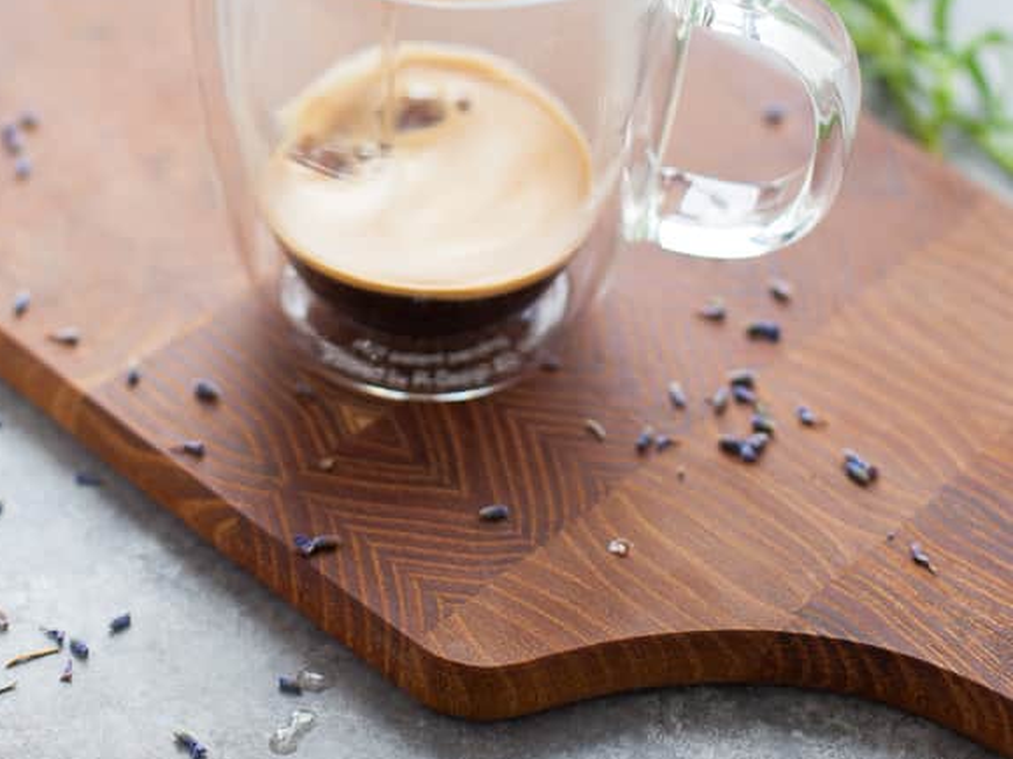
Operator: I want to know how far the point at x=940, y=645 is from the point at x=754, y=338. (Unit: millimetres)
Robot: About 77 mm apart.
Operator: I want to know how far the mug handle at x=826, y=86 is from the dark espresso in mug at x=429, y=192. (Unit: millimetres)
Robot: About 75 mm apart.
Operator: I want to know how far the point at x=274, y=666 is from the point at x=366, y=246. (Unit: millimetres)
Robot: About 73 mm apart.
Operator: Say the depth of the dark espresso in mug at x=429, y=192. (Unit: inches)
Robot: About 21.2 in.
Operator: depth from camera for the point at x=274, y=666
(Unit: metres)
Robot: That's 0.505 m.
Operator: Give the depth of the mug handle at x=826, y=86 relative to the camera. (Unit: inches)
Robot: About 19.9 in.
